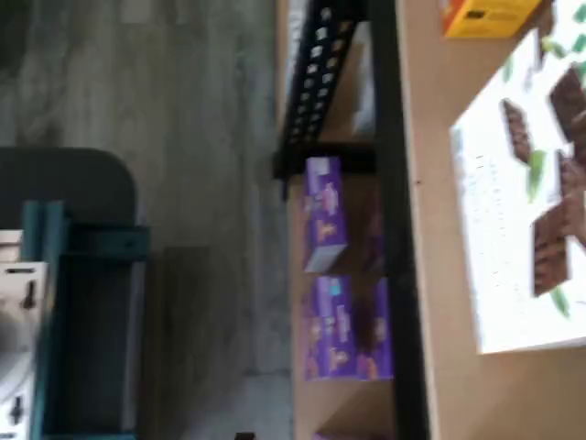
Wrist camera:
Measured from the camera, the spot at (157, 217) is 106cm away.
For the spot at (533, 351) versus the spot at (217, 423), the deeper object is the spot at (217, 423).
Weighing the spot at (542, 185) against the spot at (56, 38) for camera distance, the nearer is the spot at (542, 185).
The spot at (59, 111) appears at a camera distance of 110cm.
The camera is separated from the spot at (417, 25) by 38cm.
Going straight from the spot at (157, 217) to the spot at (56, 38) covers 45cm.
